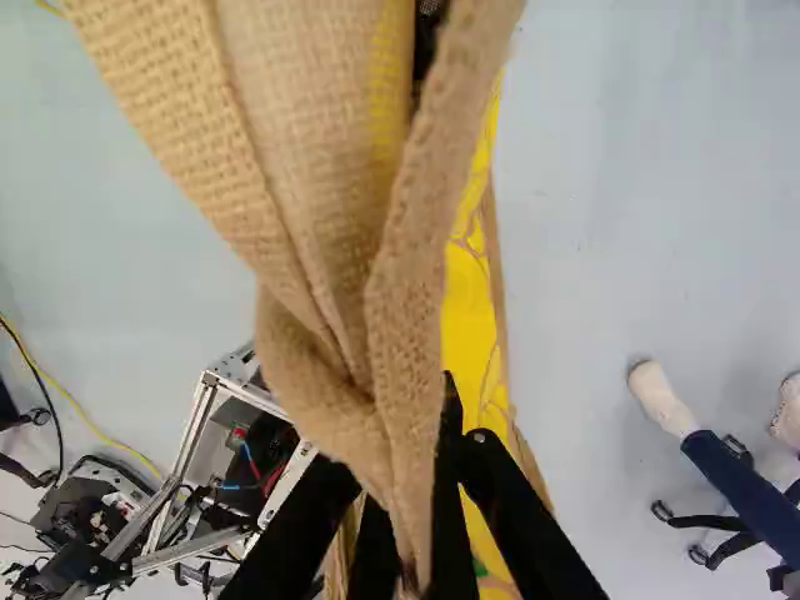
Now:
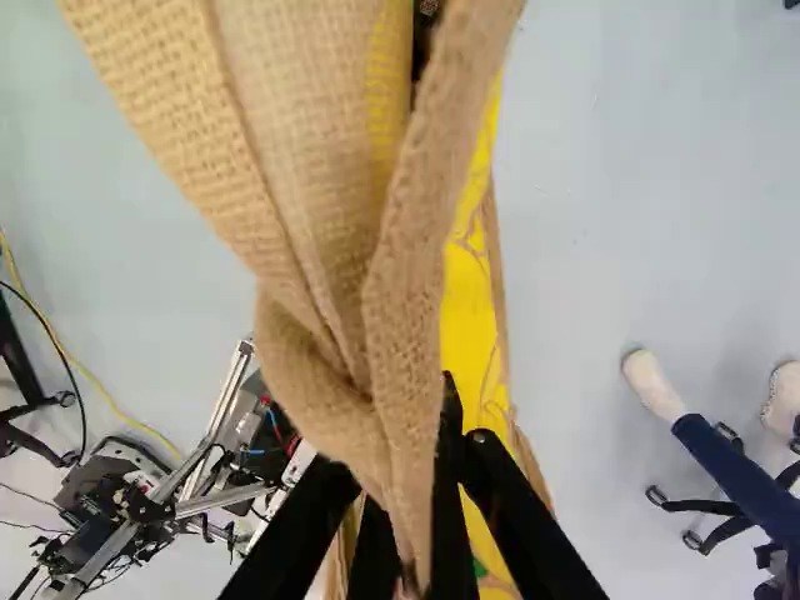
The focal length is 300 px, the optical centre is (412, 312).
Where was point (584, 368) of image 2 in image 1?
[588, 380]
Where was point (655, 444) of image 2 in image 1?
[662, 459]
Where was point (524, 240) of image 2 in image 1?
[524, 247]
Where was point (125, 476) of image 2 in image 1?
[103, 498]
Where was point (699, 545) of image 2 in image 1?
[705, 560]
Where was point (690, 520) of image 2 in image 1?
[696, 535]
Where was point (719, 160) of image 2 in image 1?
[729, 162]
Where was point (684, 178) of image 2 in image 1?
[693, 180]
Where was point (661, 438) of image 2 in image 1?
[669, 453]
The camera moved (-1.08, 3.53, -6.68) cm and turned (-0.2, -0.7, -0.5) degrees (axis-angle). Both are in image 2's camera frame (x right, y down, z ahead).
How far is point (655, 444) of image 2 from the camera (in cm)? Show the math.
In image 1: (662, 459)
Lens distortion: small
Corrected for the turn = (662, 459) rotated by (0.2, 0.7, 0.5) degrees = (667, 461)
Parallax in y = 461 − 444 = 17 px
Pixels from centre = 461 − 312 = 149 px
Depth = (focal length × move down − pixels from centre × move ahead) / parallax = (300 × 3.53 − 149 × (-6.68)) / 17 = (1059 − (-995.32)) / 17 = 2054.32 / 17 = 120.8 cm
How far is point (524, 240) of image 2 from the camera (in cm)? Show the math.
In image 1: (524, 247)
Lens distortion: small
Corrected for the turn = (524, 247) rotated by (0.2, 0.7, 0.5) degrees = (529, 247)
Parallax in y = 247 − 240 = 7 px, too small to triangulate
Depth by eye ≈ 98.4 cm
